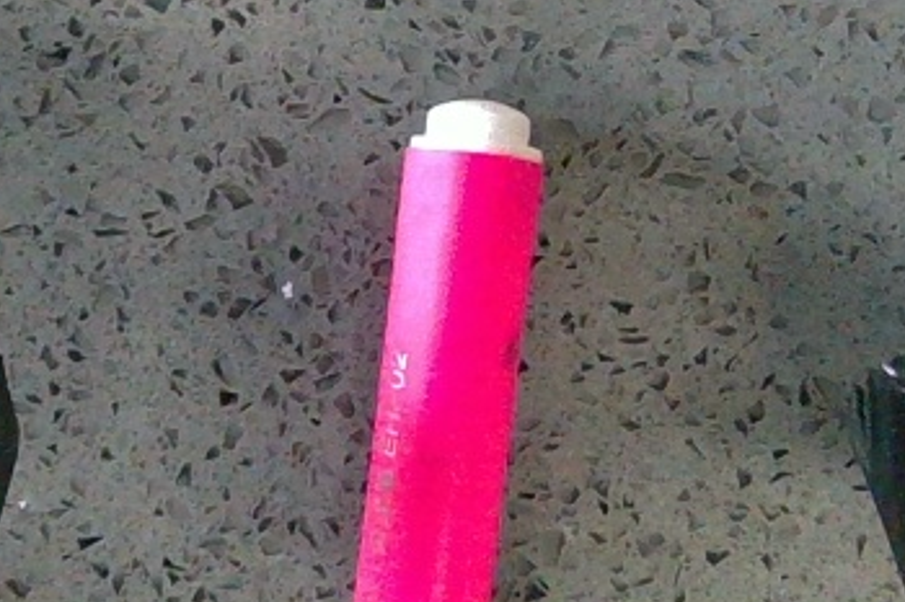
### how far to the pink pen at (469,207) from the fingertips
Give it in centimetres. Roughly is fine. Answer in a sentence.
The gap is 2 cm.

